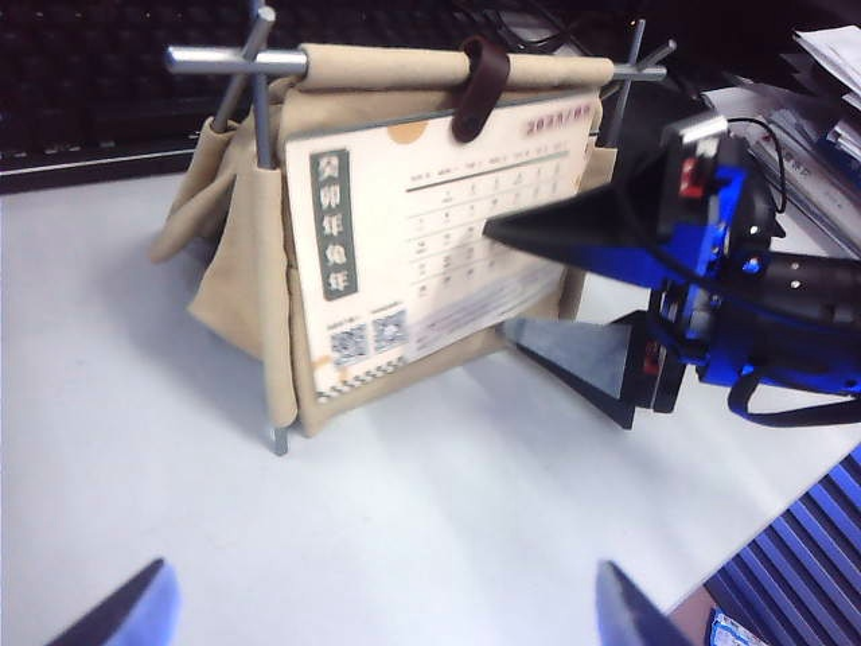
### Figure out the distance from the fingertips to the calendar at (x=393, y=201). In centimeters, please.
15.8 cm

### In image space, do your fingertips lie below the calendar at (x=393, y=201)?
yes

